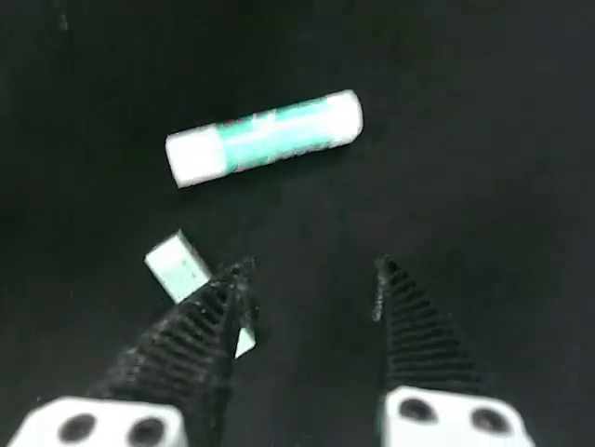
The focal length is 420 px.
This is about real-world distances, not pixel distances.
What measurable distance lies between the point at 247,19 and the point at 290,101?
4.0cm

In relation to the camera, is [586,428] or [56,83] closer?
[56,83]

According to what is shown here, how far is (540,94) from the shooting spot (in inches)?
8.25

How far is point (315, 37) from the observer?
19.1 cm

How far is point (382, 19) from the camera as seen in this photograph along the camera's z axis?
194 millimetres

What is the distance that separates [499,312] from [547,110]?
105mm

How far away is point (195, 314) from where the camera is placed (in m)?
0.107

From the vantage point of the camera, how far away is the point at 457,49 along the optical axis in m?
0.201

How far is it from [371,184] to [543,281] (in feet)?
0.352

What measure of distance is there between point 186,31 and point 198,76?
0.019 metres

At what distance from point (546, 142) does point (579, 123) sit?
0.068 feet

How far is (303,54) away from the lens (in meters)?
0.191

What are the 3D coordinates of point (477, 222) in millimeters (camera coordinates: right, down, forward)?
(93, 2, 213)

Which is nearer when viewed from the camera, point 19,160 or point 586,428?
point 19,160

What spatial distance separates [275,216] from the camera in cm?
19.7

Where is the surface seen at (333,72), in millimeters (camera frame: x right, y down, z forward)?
(19, -67, 194)

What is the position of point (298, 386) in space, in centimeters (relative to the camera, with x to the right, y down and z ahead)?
(0.3, 8.3, 20.8)

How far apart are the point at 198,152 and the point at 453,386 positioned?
12.7 centimetres

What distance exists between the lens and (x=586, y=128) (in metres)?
0.215

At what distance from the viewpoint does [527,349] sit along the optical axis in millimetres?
226
